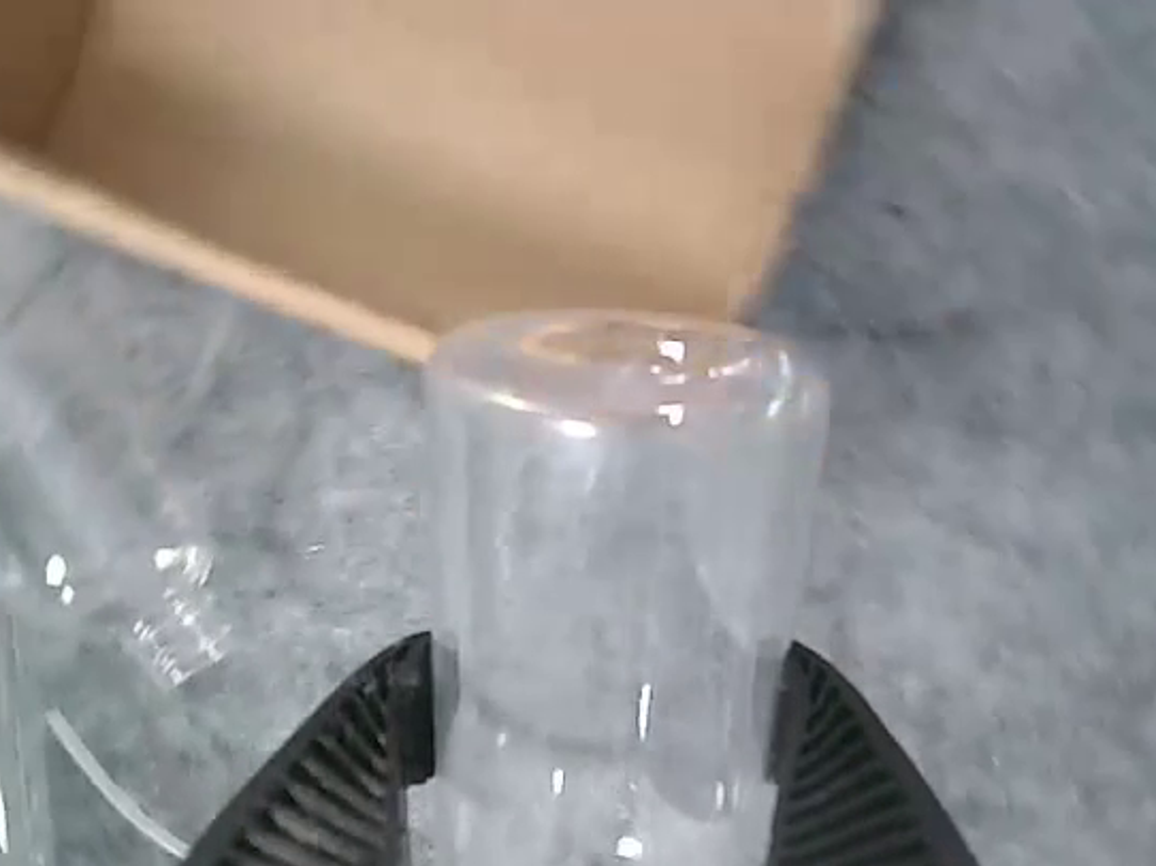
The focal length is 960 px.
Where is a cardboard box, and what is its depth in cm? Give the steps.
Position in the image: (478, 129)
Edge pixels: (43, 166), (815, 166)
Apparent size = 815 − 43 = 772 px
True size ≈ 17.4 cm
Depth = focal length × true size ÷ apparent size = 960 × 17.4 ÷ 772 = 21.6 cm
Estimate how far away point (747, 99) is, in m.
0.206
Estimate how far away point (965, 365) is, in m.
0.207
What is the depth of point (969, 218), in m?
0.204
